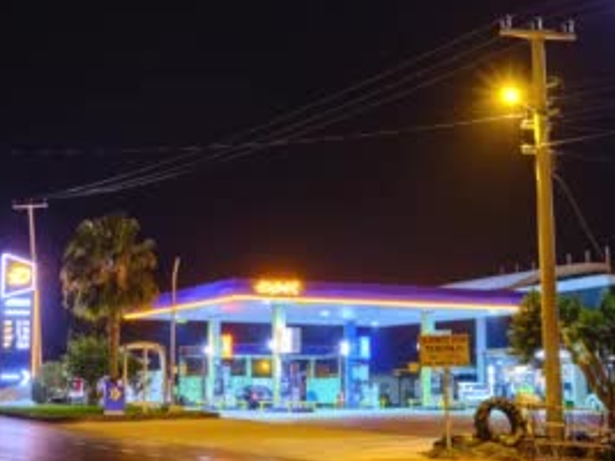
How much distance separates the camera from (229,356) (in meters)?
54.9

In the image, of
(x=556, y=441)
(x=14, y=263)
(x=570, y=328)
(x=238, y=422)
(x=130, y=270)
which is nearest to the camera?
(x=556, y=441)

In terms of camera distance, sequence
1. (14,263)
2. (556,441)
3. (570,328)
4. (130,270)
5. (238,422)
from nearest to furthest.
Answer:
(556,441), (570,328), (238,422), (130,270), (14,263)

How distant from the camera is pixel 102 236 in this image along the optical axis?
164ft

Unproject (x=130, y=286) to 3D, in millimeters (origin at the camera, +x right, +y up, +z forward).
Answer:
(-7631, -2439, 49666)

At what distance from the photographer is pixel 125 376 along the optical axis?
163 ft

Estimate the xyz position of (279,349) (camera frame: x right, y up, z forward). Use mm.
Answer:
(-1223, -5082, 50302)

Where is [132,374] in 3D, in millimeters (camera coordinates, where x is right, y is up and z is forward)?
(-8830, -7259, 58392)

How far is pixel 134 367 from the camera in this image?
57574 millimetres

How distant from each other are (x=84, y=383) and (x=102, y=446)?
24.8 metres

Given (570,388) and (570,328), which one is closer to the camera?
(570,328)

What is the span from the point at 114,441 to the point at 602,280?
3351 cm

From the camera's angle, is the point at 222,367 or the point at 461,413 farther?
the point at 222,367

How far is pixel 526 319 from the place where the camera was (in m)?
34.1

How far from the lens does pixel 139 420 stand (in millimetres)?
43662

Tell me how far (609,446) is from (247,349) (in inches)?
1696

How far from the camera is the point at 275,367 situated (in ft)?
164

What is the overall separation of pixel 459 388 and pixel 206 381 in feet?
39.4

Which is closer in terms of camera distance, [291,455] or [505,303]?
[291,455]

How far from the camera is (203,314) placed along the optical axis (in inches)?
2333

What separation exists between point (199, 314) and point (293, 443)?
29271mm

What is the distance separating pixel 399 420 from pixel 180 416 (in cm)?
845

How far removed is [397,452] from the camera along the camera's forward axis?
1073 inches
